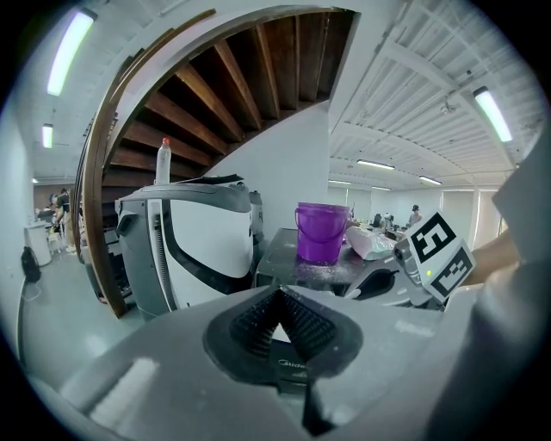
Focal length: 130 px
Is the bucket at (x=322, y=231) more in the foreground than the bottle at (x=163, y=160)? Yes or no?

Yes.

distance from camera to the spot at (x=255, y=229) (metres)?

1.24

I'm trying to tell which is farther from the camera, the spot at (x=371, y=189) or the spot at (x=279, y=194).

spot at (x=371, y=189)

